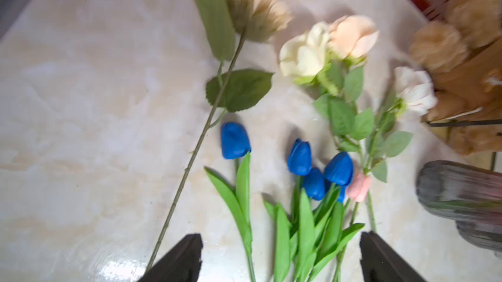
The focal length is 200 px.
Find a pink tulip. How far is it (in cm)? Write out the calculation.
Position in the image: (357, 190)
Edges: (352, 199), (364, 175)
Span in the image = √((364 − 352)² + (199 − 175)²) = 27 px
Physical span ≈ 3.8 cm
Depth = focal length × physical span ÷ span in the image = 200 × 3.8 ÷ 27 = 28.1 cm
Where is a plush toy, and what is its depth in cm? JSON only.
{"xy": [485, 74], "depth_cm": 34.7}
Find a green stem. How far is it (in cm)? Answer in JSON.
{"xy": [191, 160], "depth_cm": 23.0}
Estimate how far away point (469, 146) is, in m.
0.412
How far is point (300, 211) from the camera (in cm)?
25.0
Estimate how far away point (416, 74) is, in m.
0.344
